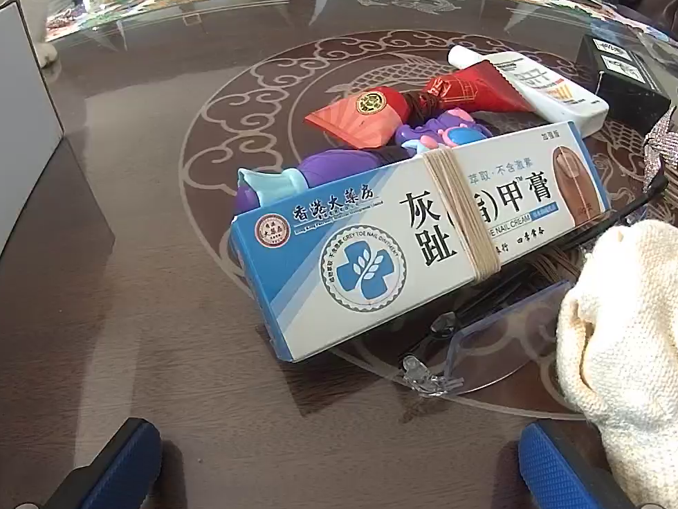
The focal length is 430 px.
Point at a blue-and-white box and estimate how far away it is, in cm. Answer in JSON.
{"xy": [418, 237], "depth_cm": 11.8}
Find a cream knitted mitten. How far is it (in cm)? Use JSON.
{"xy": [653, 361], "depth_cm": 8.0}
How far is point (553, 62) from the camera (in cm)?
28.5
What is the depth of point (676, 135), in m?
0.160
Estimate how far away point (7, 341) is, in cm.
13.3
